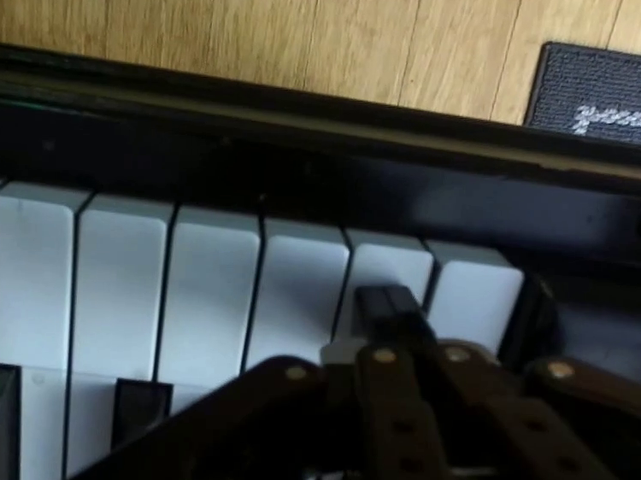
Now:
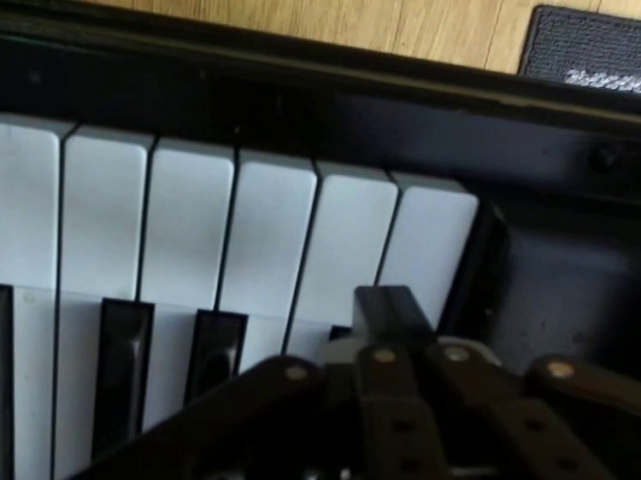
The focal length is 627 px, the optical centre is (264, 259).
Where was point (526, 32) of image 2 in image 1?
[535, 69]
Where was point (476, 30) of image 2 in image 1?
[485, 67]
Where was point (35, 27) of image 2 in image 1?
[49, 93]
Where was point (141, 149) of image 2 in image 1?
[161, 221]
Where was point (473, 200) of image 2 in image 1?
[517, 274]
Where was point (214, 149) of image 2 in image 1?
[238, 219]
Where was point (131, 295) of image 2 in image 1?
[147, 376]
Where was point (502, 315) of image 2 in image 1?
hidden
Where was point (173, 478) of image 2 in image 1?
on the gripper
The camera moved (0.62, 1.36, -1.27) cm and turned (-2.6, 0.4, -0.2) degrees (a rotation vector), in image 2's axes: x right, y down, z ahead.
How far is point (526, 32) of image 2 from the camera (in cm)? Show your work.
Match in image 1: (535, 69)
Lens distortion: small
With the camera's turn undone = (535, 69) rotated by (2.6, -0.4, 0.2) degrees = (535, 39)
Shift in x = 535 − 526 = 9 px, too small to triangulate
Depth ≈ 89.9 cm
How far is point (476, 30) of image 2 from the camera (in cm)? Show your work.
Match in image 1: (485, 67)
Lens distortion: small
With the camera's turn undone = (485, 67) rotated by (2.6, -0.4, 0.2) degrees = (484, 37)
Shift in x = 484 − 476 = 8 px, too small to triangulate
Depth ≈ 89.9 cm
